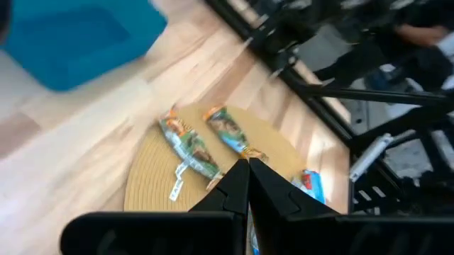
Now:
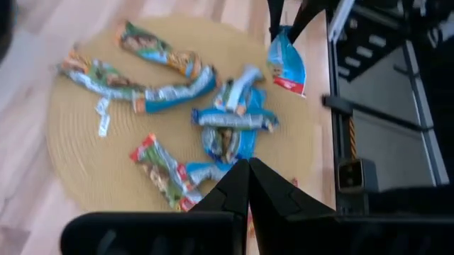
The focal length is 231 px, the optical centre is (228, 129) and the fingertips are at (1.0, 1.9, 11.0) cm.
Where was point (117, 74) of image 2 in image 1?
[204, 148]
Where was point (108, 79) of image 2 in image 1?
[195, 149]
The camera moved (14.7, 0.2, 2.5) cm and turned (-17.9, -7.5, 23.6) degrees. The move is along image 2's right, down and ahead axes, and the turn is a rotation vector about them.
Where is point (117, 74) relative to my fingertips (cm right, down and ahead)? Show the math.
Same point in image 1: (204, 148)
Lens distortion: small
Corrected for the turn = (204, 148) rotated by (17.9, 7.5, -23.6) degrees = (228, 79)
Disparity in x = 228 - 117 = 111 px
Pixels from centre = 228 - 228 = 0 px
Depth = (focal length · move right - pixels from centre · move ahead) / disparity = (231 · 14.7 - 0 · 2.5) / 111 = (3395.7 - 0) / 111 = 3395.7 / 111 = 30.6 cm
Right of the camera ≈ -14.9 cm
Down from the camera ≈ -7.5 cm
From the fingertips = (right, down, depth) - fingertips = (-14.9, -7.5, 30.6) - (1.0, 1.9, 11.0) = (-15.9, -9.4, 19.6) cm
Between the fingers? no
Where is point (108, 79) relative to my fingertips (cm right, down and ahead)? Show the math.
Same point in image 1: (195, 149)
Lens distortion: small
Corrected for the turn = (195, 149) rotated by (17.9, 7.5, -23.6) degrees = (221, 84)
Disparity in x = 221 - 108 = 113 px
Pixels from centre = 221 - 228 = -7 px
Depth = (focal length · move right - pixels from centre · move ahead) / disparity = (231 · 14.7 - (-7) · 2.5) / 113 = (3395.7 - (-17.5)) / 113 = 3413.2 / 113 = 30.2 cm
Right of the camera ≈ -15.8 cm
Down from the camera ≈ -6.7 cm
From the fingertips = (right, down, depth) - fingertips = (-15.8, -6.7, 30.2) - (1.0, 1.9, 11.0) = (-16.8, -8.6, 19.2) cm
Between the fingers? no
